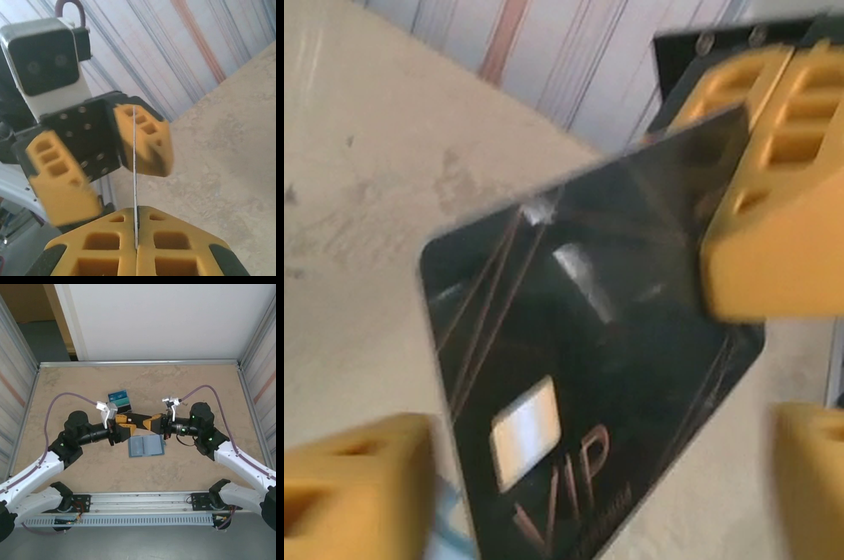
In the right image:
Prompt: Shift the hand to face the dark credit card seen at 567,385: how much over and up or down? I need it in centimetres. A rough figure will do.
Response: Roughly 0 cm left and 1 cm up.

